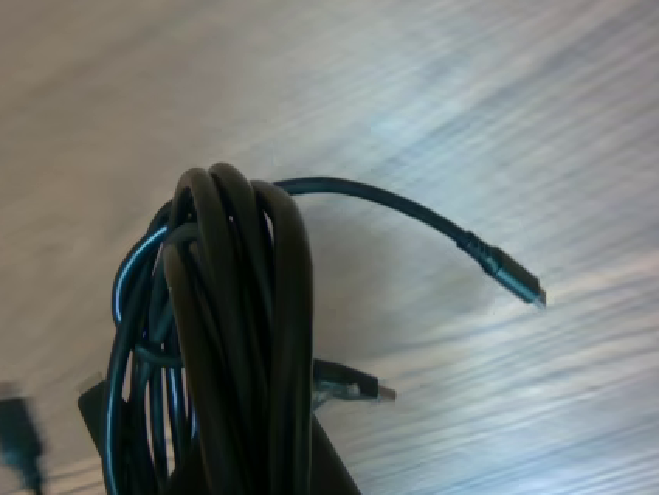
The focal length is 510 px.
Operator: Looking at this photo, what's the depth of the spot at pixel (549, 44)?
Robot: 25.1 cm.
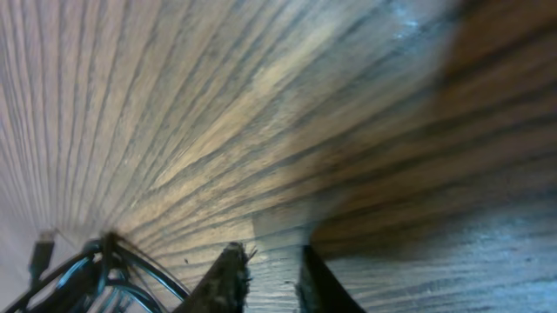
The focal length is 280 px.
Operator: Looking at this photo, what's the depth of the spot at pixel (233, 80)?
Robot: 7.6 cm.
